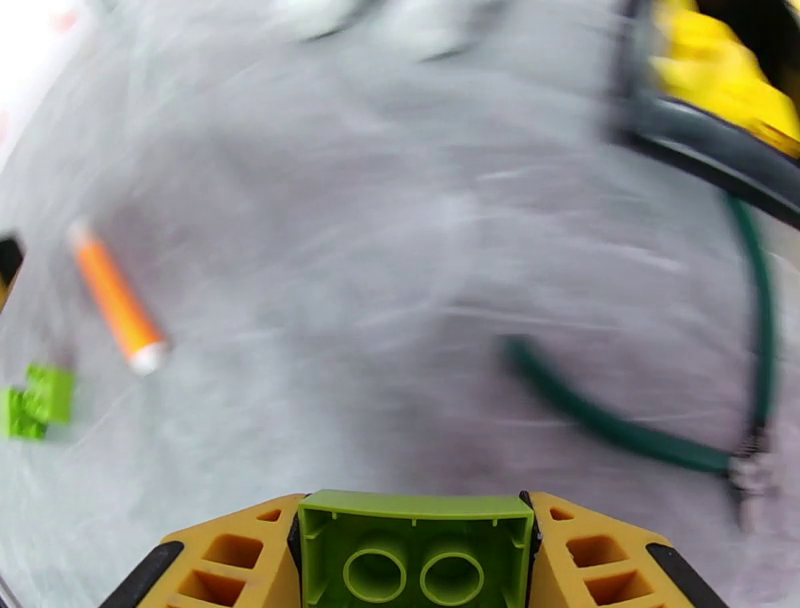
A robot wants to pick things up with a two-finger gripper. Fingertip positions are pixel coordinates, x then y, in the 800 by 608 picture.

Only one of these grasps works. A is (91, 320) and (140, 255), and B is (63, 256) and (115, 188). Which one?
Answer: A

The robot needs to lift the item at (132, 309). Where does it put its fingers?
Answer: [[94, 308], [127, 258]]

